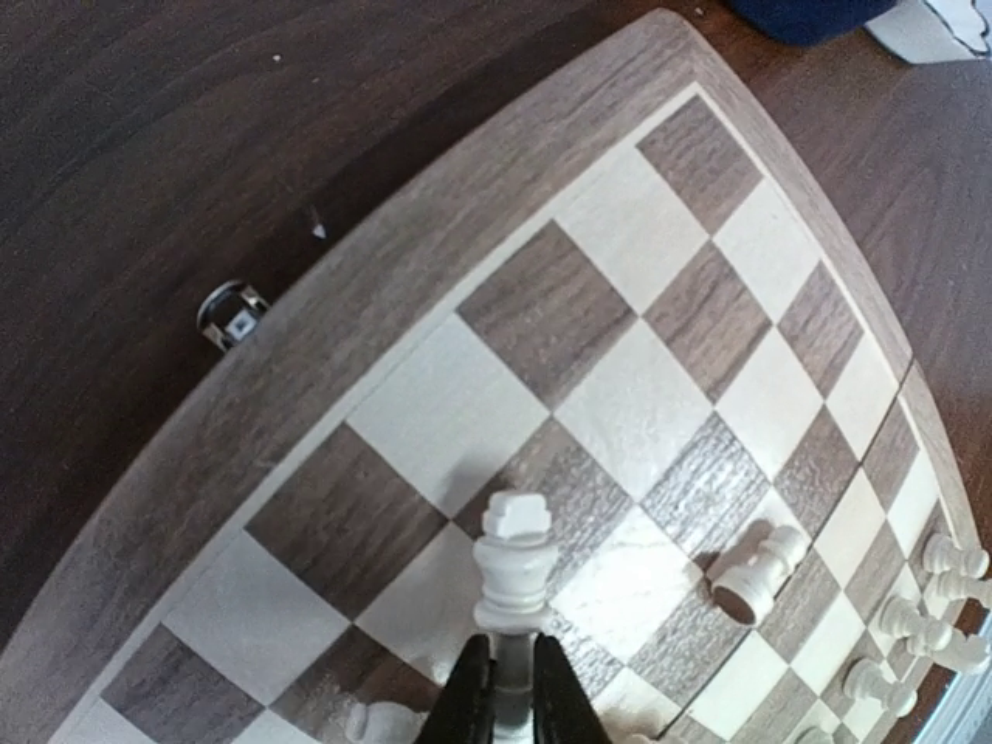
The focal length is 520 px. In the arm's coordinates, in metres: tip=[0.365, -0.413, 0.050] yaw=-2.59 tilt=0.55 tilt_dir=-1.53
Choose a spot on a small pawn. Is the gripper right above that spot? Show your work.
Small pawn: pixel (865, 682)
Where the gripper would land: (515, 657)
Error right in the image ≈ 0.133 m
Error up in the image ≈ -0.050 m
Image right, in the arm's axes = (cos(yaw), sin(yaw)) = (cos(-2.59), sin(-2.59)) = (-0.852, -0.524)
Image up, in the arm's axes = (-sin(yaw), cos(yaw)) = (0.524, -0.852)
Move = error right × image right + error up × image up = 0.133 × (-0.852, -0.524) + (-0.050) × (0.524, -0.852) = (-0.140, -0.027) m
Target = tip + move = (0.365, -0.413) + (-0.140, -0.027) = (0.225, -0.440) m
Distance to move = √((-0.140)² + (-0.027)²) = 0.143 m
Lined up (within 0.02 m)? 0.143 ≥ 0.02, so no
